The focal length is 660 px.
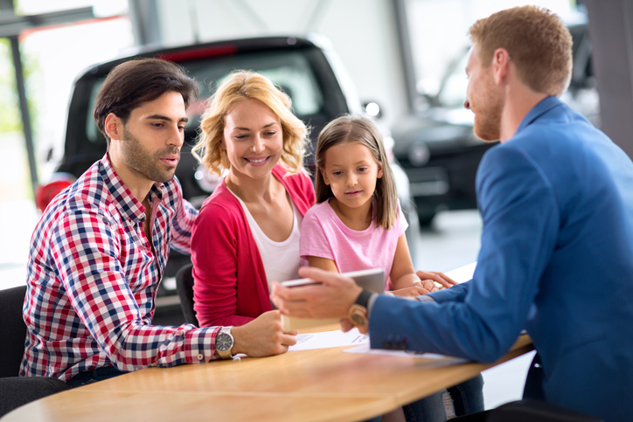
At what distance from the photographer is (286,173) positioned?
2557 millimetres

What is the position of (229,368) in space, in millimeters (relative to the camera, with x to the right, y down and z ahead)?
(-217, 392, 1639)

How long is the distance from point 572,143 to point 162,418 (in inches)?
40.8

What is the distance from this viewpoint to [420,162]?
23.0 ft

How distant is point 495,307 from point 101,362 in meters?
1.28

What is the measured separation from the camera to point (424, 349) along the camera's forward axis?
1.41 meters

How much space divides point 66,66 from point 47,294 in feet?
29.0

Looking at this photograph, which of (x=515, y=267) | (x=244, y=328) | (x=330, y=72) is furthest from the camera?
(x=330, y=72)

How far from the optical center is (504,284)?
4.35ft

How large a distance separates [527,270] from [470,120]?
5.91 metres

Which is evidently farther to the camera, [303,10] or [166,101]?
[303,10]

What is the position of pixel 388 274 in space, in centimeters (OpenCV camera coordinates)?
(26, 23, 233)

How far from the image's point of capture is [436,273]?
209 centimetres

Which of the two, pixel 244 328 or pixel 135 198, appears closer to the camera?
pixel 244 328

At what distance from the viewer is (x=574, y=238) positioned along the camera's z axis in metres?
1.39

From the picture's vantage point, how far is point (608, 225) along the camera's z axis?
138cm

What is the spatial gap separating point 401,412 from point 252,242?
72 cm

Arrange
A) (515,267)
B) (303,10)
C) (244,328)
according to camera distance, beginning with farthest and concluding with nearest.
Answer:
(303,10)
(244,328)
(515,267)

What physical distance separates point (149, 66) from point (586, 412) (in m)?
1.61

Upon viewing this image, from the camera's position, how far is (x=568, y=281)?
1.39 m

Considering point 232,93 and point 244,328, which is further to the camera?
point 232,93

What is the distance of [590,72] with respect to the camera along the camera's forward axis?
7.23 meters

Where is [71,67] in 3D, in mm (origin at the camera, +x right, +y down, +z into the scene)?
(-3734, -2183, 10016)
